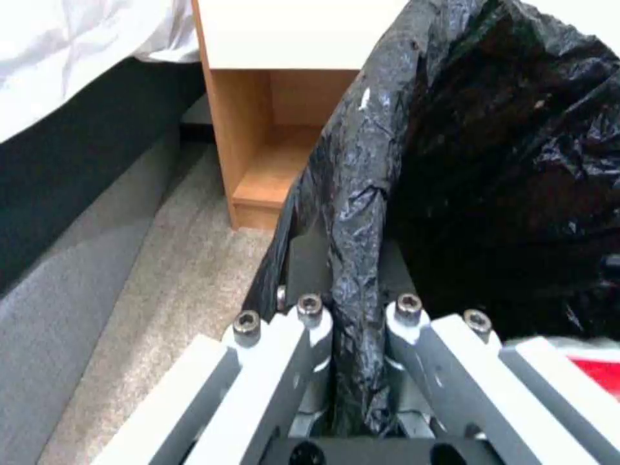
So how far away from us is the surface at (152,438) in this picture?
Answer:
62 millimetres or so.
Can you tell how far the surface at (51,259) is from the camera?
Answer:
I'd estimate 430 millimetres.
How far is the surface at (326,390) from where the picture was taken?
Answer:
Approximately 97 millimetres.
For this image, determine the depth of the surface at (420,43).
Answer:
Looks like 121 millimetres.
